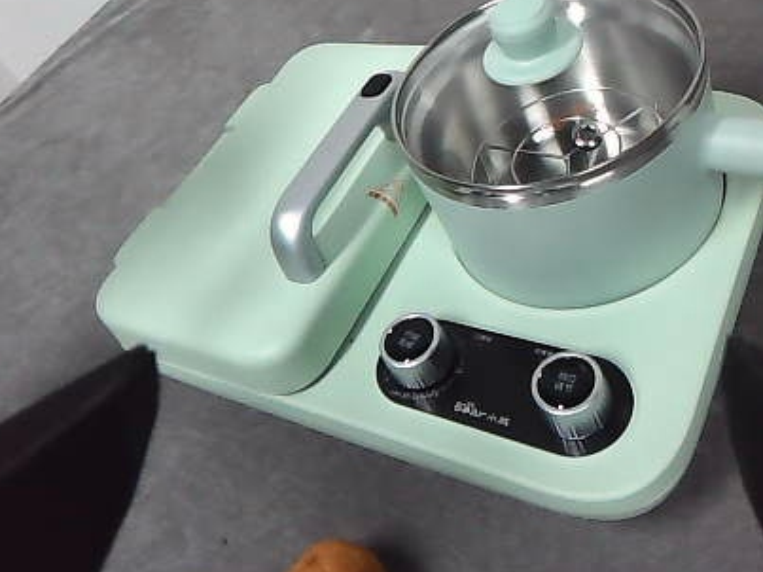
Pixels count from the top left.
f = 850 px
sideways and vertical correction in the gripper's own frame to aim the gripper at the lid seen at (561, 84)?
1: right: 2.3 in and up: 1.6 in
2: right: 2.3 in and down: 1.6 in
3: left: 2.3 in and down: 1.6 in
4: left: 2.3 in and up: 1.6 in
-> 2
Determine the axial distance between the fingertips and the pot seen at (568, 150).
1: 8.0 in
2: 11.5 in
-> 2
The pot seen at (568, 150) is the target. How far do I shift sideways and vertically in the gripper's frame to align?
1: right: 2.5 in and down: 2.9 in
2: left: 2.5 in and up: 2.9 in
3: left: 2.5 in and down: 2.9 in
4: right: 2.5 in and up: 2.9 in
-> 1
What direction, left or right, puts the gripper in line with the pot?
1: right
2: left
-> 1
